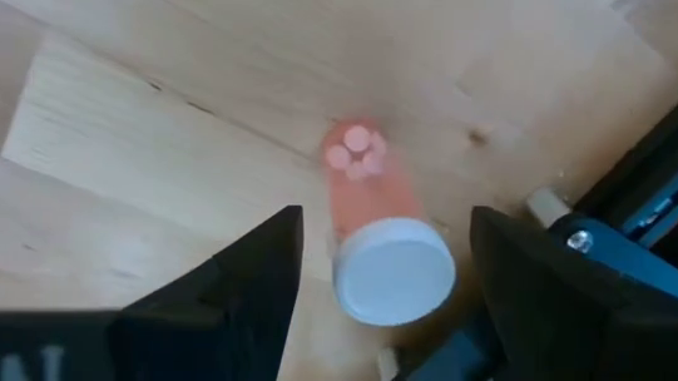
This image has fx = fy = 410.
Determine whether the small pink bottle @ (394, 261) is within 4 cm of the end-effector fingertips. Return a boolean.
true
